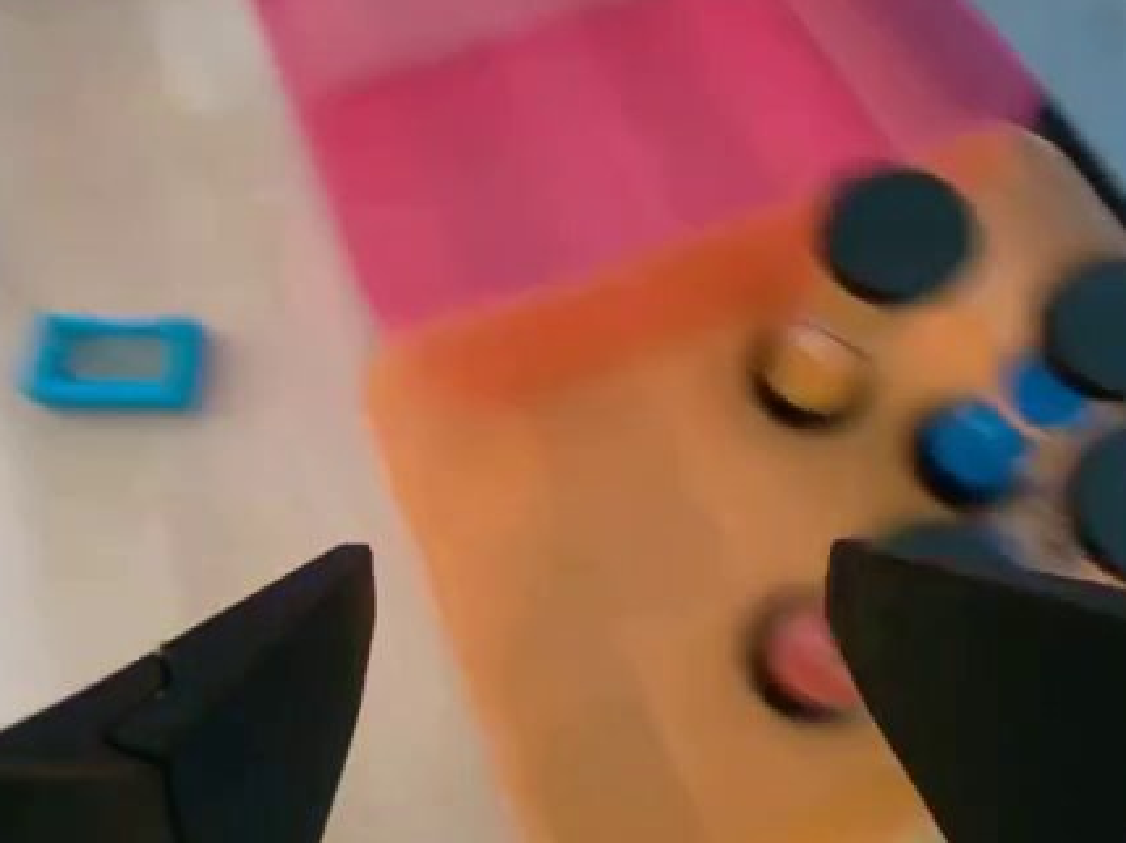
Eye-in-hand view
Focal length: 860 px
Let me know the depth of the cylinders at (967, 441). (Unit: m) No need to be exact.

Close to 0.30m.

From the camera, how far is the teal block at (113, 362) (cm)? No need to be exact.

That's 33cm.

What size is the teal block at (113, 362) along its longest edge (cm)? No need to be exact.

Probably 7cm.

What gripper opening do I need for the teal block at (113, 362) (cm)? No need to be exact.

About 4cm, judging by the image.

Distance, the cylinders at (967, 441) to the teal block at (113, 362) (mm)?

That's roughly 319mm.

